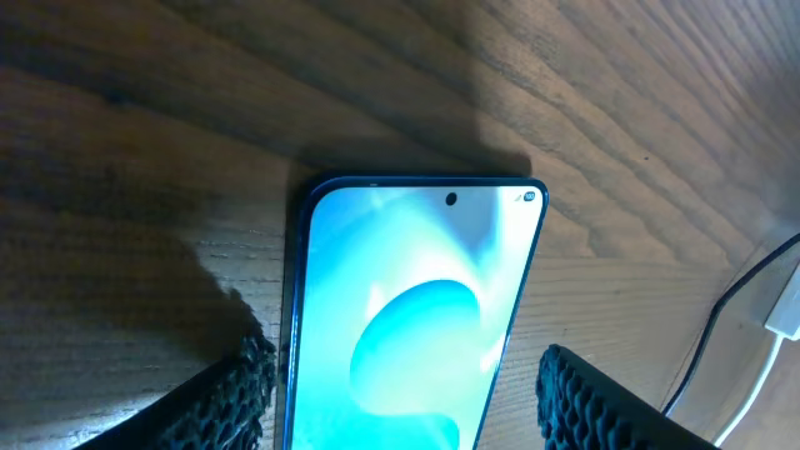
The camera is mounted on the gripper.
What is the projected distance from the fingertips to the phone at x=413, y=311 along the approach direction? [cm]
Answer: 1.6
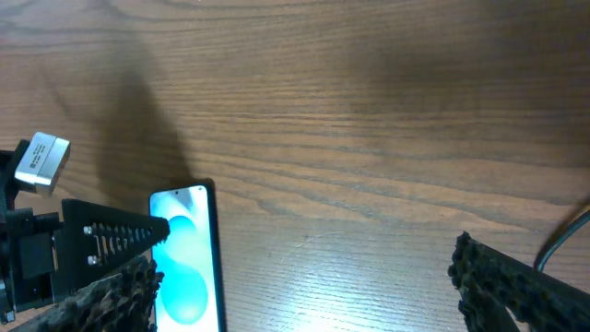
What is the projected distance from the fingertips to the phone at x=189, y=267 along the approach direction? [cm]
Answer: 14.5
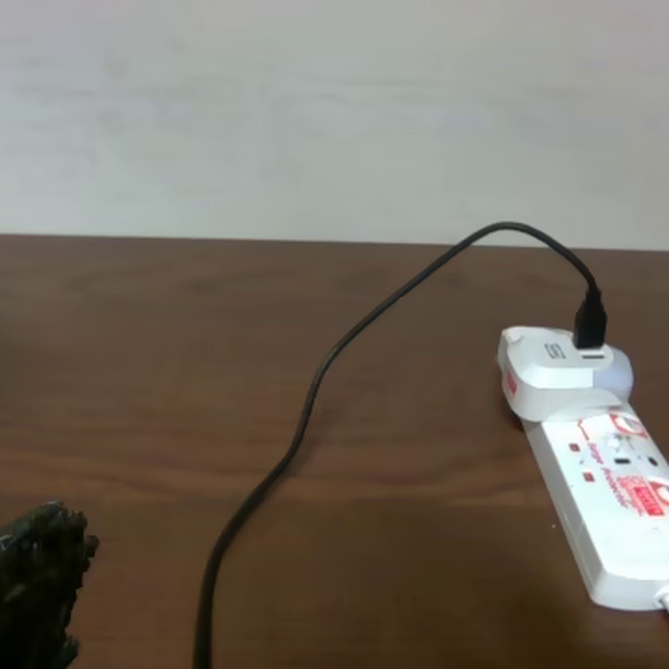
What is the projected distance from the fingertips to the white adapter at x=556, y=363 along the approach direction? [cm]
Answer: 23.4
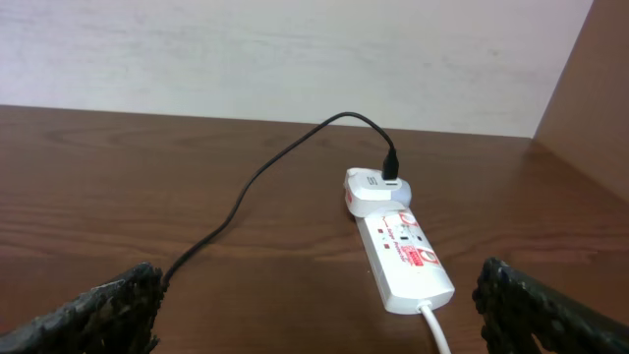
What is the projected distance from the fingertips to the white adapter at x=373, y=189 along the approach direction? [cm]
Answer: 23.3
